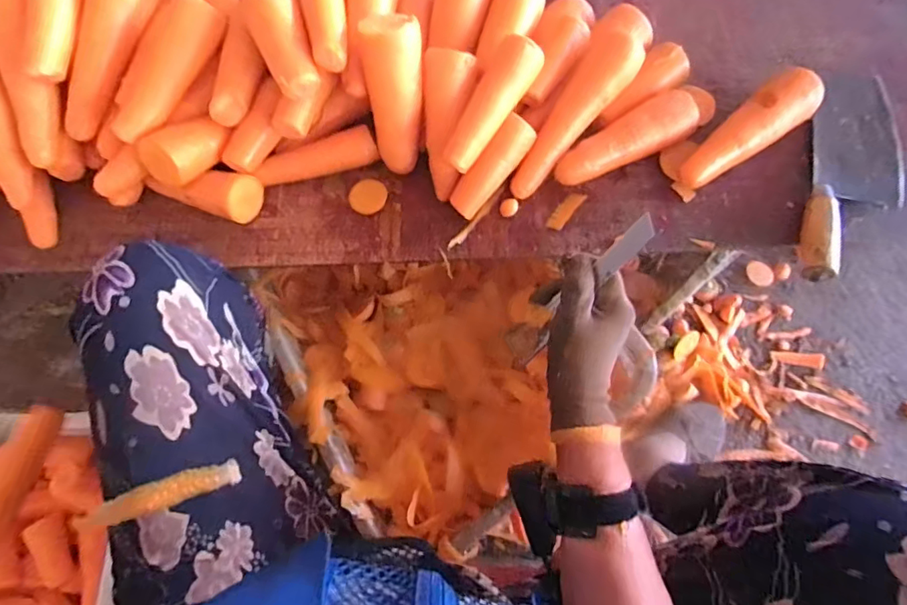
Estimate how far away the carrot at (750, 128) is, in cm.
52.5
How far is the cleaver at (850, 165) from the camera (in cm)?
51.4
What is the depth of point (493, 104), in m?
0.477
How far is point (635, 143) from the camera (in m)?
0.509
